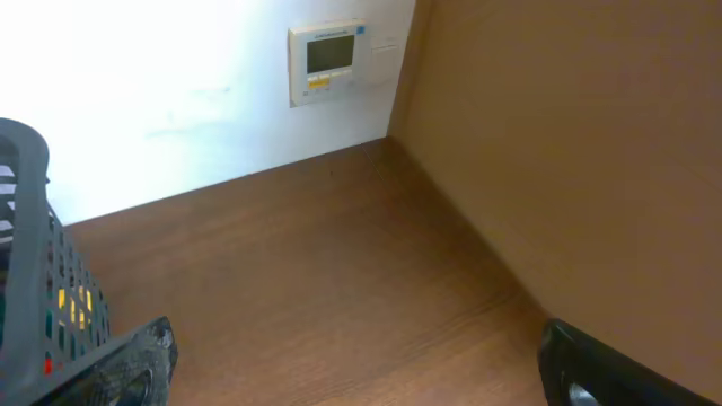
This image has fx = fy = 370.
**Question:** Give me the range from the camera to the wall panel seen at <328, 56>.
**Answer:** 57.4 centimeters

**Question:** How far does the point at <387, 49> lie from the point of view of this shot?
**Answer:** 63.0 centimeters

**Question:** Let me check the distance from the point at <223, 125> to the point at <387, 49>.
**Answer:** 30.5 centimeters

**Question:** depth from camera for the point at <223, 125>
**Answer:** 58.7 centimeters

